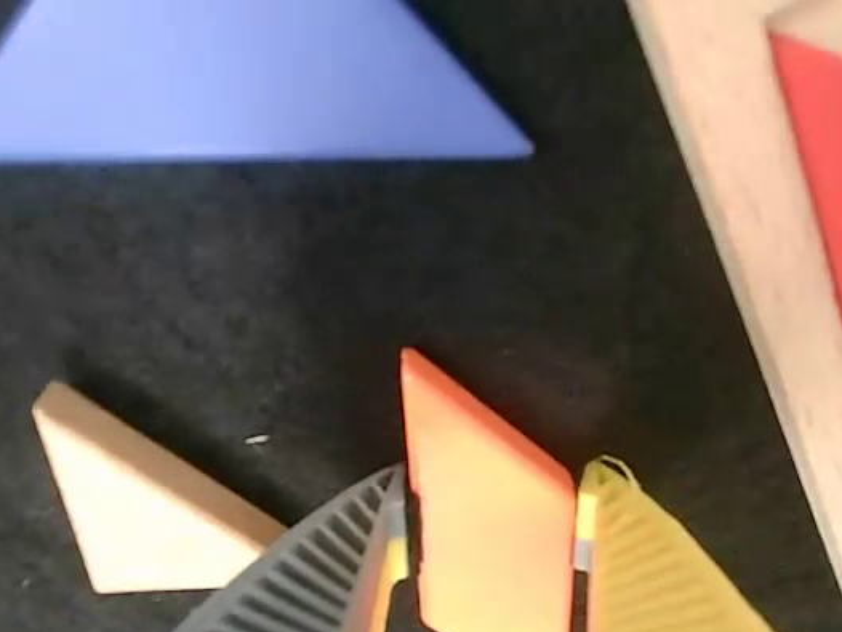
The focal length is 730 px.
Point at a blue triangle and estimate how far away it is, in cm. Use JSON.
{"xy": [244, 82], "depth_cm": 7.7}
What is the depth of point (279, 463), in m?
0.111
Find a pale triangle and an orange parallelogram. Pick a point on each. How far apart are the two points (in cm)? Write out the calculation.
Pale triangle: at (124, 512), depth ≈ 10.5 cm
Orange parallelogram: at (489, 568), depth ≈ 11.7 cm
Difference in the image plane ≈ 5.4 cm
Depth difference = 11.7 - 10.5 = 1.2 cm
Distance = √(difference in the image plane² + depth difference²) = √(5.4² + 1.2²) = 5.5 cm
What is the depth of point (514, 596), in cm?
12.0
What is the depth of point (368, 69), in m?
0.077
